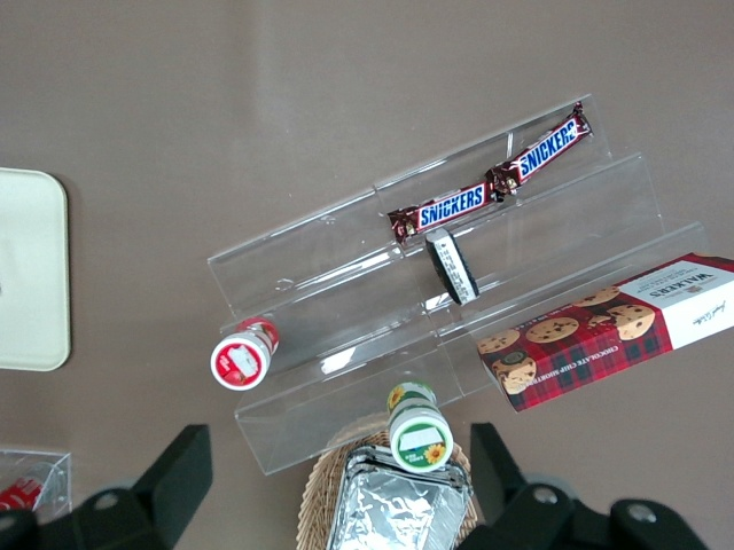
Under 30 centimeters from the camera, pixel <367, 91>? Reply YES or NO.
NO
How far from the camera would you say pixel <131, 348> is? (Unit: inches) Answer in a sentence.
From the viewpoint of this photo, pixel <131, 348> is 23.0 inches away.
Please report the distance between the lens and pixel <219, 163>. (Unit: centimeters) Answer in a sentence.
The range from the camera to pixel <219, 163> is 55.2 centimeters.
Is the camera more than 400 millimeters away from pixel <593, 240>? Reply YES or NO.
YES
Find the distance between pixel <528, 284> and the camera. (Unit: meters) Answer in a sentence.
Pixel <528, 284> lies at roughly 0.577 meters from the camera.
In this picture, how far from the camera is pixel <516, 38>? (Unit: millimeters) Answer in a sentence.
Pixel <516, 38> is at a depth of 539 millimeters.
